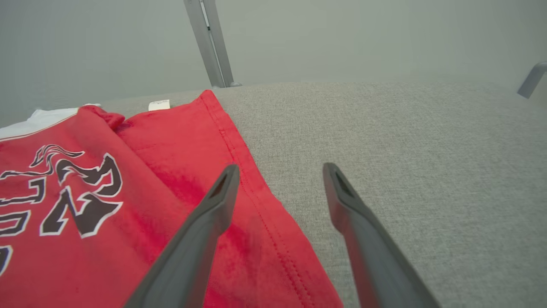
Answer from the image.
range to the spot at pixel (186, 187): 176 millimetres
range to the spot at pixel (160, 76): 646 millimetres
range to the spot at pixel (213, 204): 80 millimetres
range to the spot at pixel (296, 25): 557 millimetres
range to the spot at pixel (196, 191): 172 millimetres
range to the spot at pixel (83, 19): 546 millimetres
